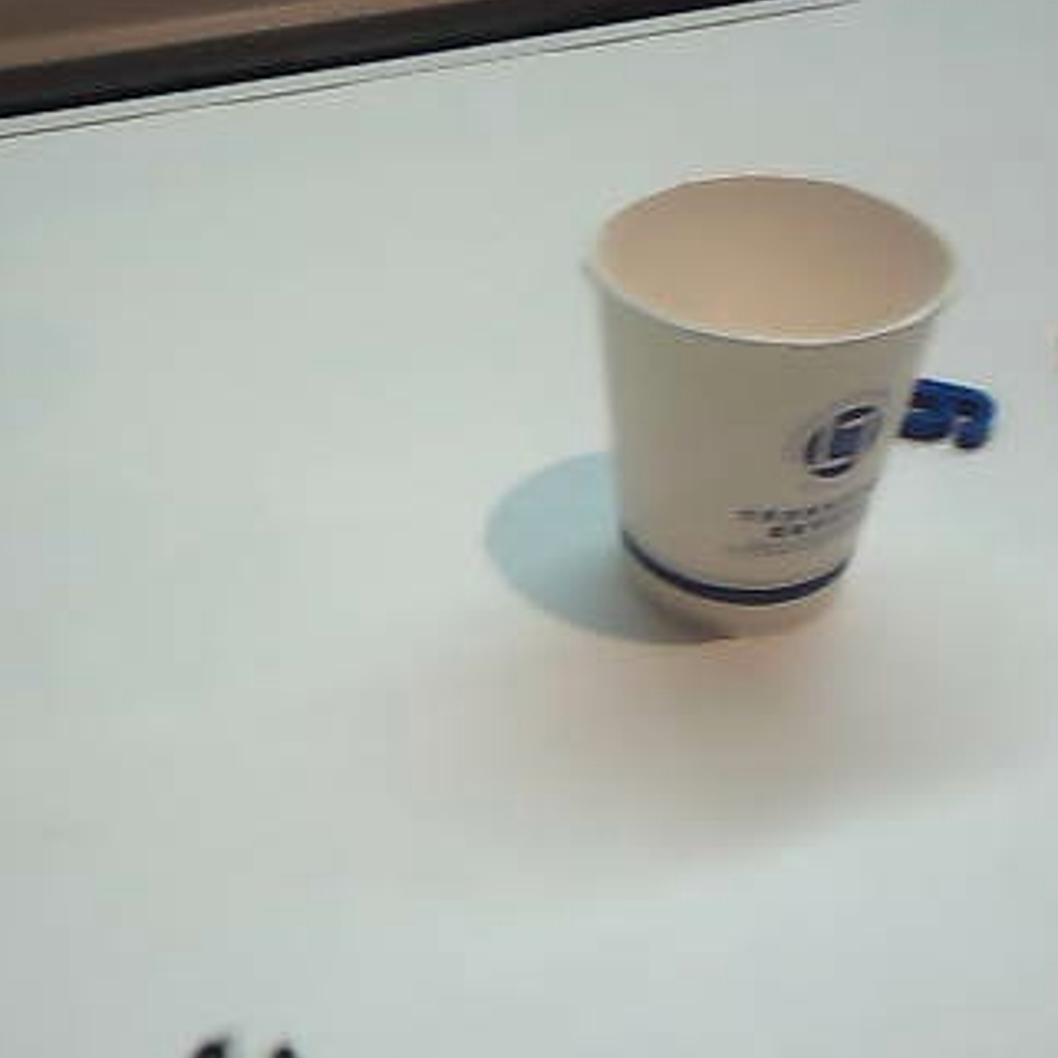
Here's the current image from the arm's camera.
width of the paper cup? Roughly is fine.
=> 0.06 metres
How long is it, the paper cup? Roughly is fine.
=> 0.10 metres
